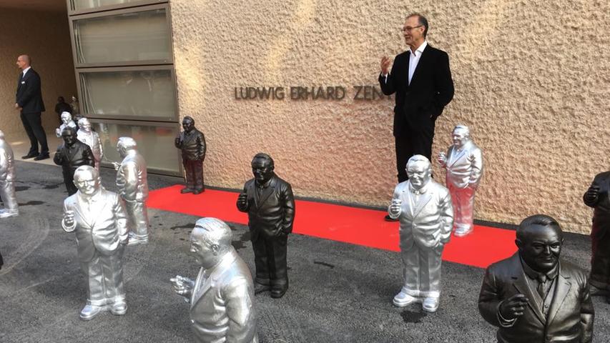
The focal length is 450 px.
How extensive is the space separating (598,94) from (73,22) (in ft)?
29.8

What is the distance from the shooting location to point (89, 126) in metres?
6.61

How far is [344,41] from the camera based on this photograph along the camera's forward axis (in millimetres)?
6012

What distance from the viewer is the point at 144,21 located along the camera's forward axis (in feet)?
26.3

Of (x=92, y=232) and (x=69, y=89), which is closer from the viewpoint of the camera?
(x=92, y=232)

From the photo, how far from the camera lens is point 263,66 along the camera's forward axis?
679 cm

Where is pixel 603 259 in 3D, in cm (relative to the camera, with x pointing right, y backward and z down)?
(229, -345, 67)

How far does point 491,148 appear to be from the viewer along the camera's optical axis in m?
5.33

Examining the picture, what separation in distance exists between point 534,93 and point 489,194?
1.27 m

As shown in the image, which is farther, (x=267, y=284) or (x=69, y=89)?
(x=69, y=89)

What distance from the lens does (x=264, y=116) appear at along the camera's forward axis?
6.95 metres

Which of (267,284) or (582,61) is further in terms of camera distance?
(582,61)

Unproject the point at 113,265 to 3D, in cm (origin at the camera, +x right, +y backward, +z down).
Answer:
(-149, -350, 73)

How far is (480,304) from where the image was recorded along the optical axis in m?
2.14

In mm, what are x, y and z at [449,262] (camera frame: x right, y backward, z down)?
(1370, -4270, 865)

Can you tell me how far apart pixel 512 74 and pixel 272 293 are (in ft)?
11.8

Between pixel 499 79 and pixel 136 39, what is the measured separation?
247 inches

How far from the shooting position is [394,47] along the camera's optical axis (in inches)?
224

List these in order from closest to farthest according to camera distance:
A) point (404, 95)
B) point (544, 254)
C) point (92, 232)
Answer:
1. point (544, 254)
2. point (92, 232)
3. point (404, 95)

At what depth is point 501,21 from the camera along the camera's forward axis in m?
5.02

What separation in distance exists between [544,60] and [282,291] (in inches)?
147

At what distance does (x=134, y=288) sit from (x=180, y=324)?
835 millimetres

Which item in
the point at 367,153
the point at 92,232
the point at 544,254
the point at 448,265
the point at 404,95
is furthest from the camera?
the point at 367,153
